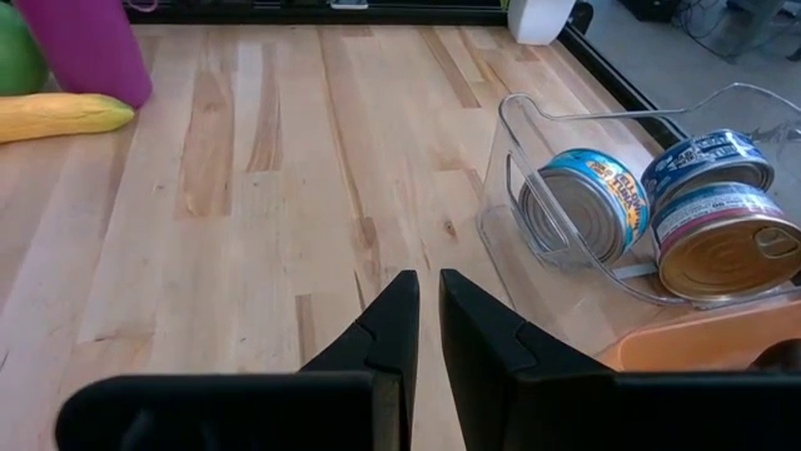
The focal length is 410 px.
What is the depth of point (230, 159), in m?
0.36
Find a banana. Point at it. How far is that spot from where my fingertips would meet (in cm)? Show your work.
Where the fingertips would meet: at (437, 292), depth ≈ 10.9 cm
Banana: at (63, 115), depth ≈ 34.2 cm
Forward = object depth - fingertip depth = 34.2 - 10.9 = 23.3 cm
Right of the fingertips ≈ -29.5 cm
Down from the fingertips ≈ -10.9 cm
Distance = √(forward² + right² + down²) = √(23.3² + (-29.5)² + (-10.9)²) = 39.1 cm
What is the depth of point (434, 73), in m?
0.50
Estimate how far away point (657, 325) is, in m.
0.22
